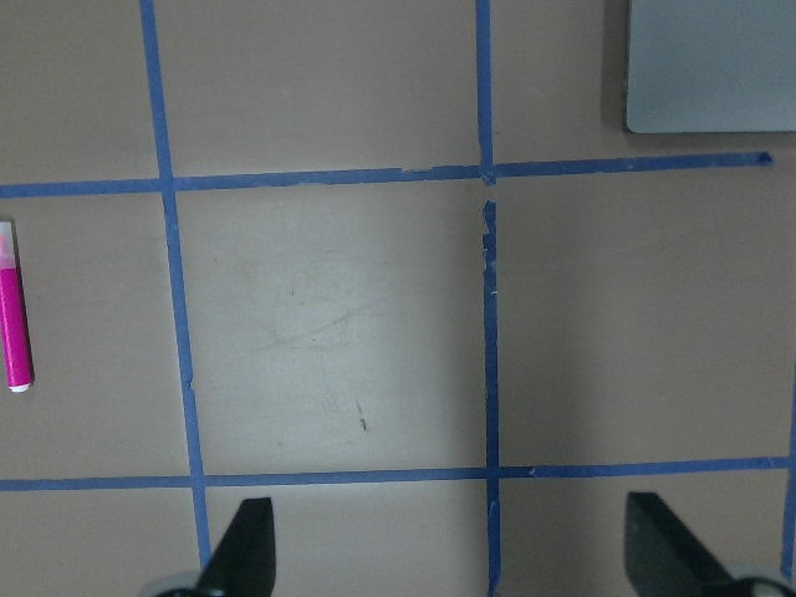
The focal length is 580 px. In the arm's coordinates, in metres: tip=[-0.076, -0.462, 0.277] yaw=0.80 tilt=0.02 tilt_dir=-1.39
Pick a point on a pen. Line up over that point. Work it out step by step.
Pen: pixel (13, 316)
Going straight down, the gripper lands at: (425, 325)
Gap right in the picture: about -0.317 m
Gap up in the picture: about 0.014 m
Picture right, in the arm's axes = (cos(yaw), sin(yaw)) = (cos(0.80), sin(0.80)) = (0.697, 0.717)
Picture up, in the arm's axes = (-sin(yaw), cos(yaw)) = (-0.717, 0.697)
Move = gap right * picture right + gap up * picture up = -0.317 * (0.697, 0.717) + 0.014 * (-0.717, 0.697) = (-0.231, -0.218) m
Target = tip + move = (-0.076, -0.462) + (-0.231, -0.218) = (-0.307, -0.680) m
Distance to move = sqrt((-0.231)^2 + (-0.218)^2) = 0.318 m
Lined up before the move (within 0.02 m)? 0.318 >= 0.02, so no
